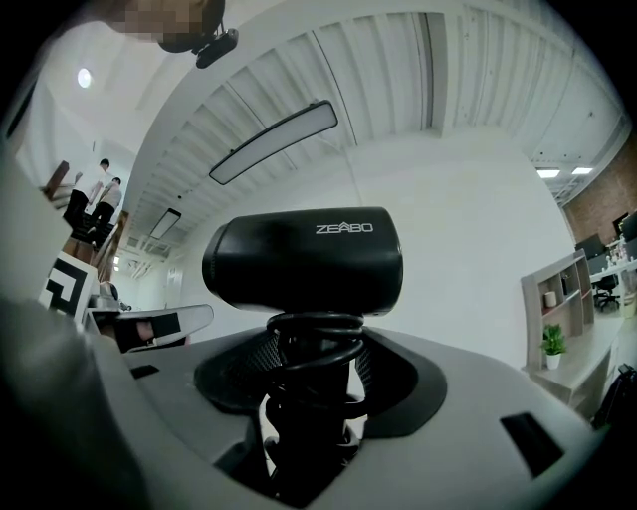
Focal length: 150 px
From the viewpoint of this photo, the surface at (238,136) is 43.7 inches away.
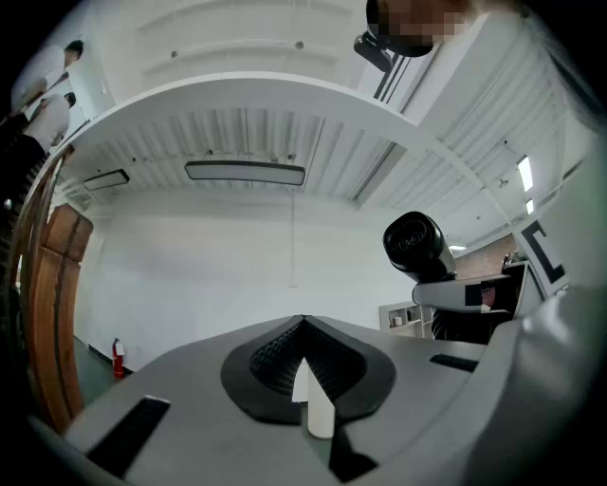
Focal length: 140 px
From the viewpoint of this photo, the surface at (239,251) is 57.9 inches away.
